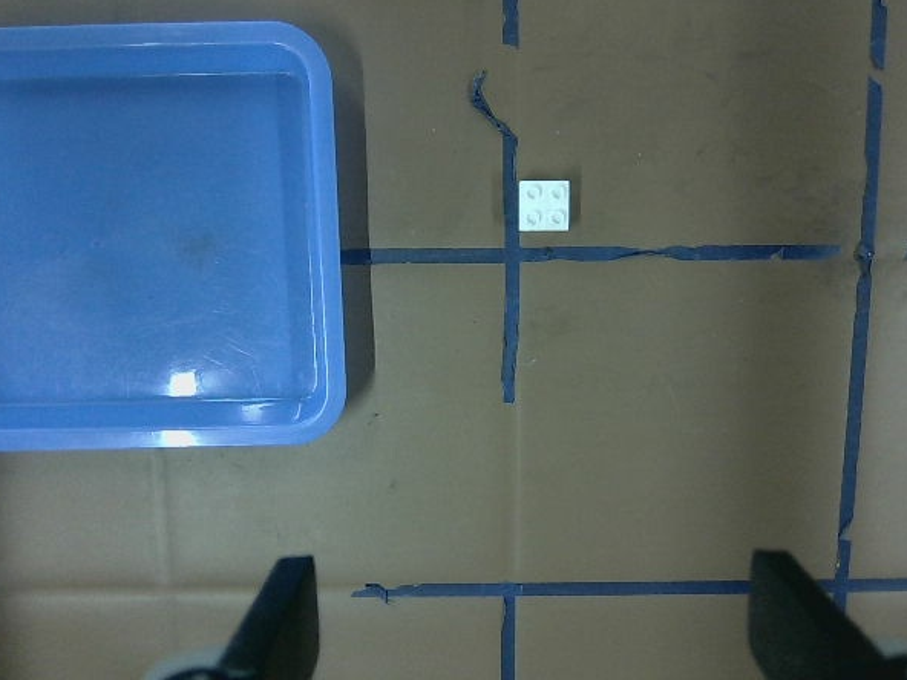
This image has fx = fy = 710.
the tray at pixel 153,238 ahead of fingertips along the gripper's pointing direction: 0.32 meters
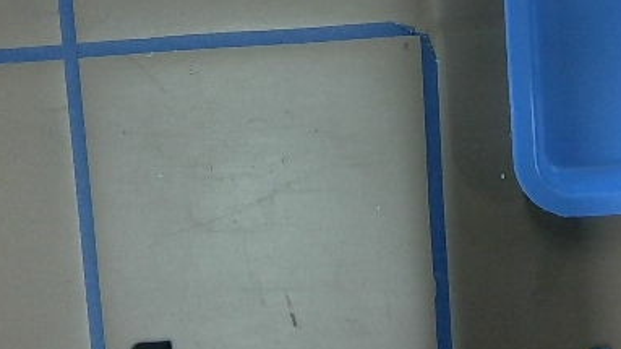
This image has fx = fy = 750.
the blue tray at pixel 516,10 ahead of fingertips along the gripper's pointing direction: 0.31 meters
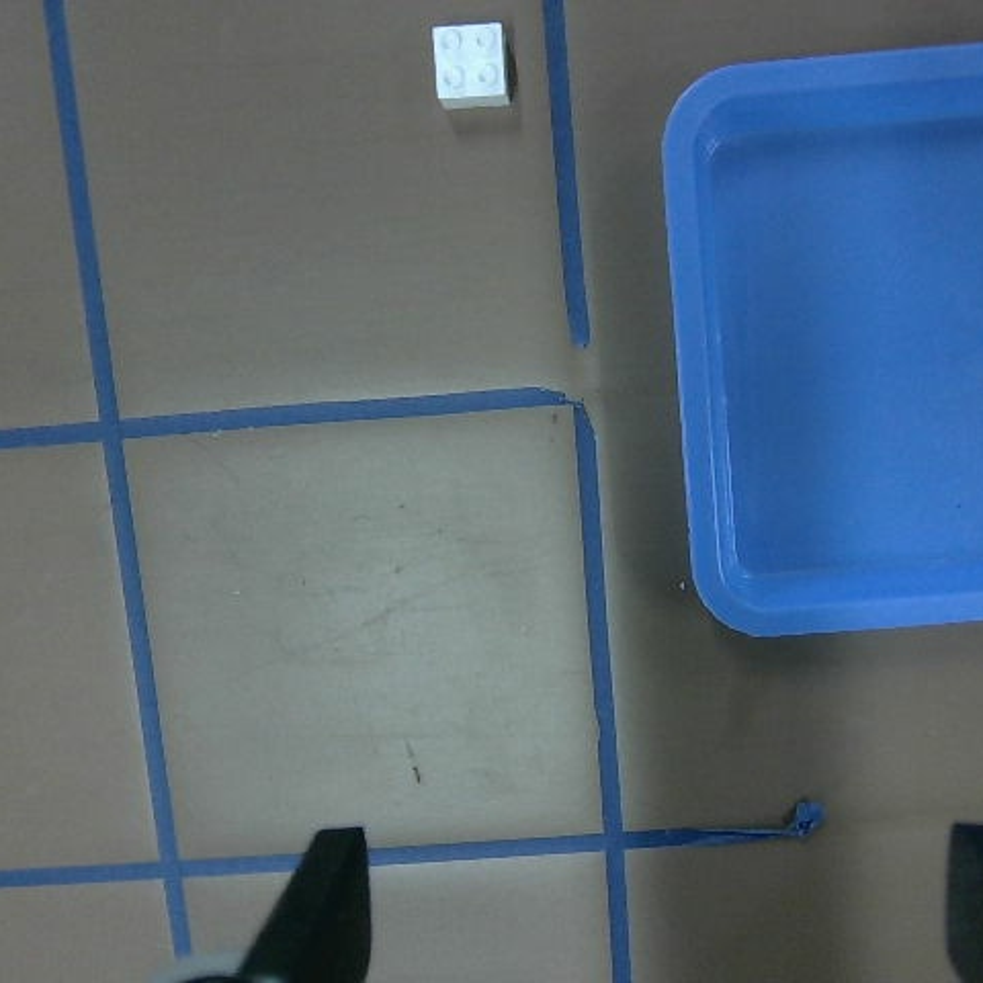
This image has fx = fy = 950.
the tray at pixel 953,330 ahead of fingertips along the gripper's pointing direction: 0.32 meters
